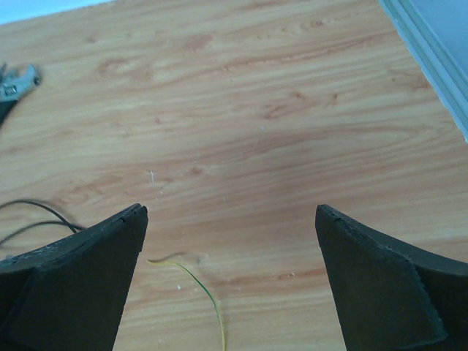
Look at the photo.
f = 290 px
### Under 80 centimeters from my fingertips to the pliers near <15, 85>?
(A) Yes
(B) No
(A)

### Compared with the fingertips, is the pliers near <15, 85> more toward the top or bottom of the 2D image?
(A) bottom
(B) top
(B)

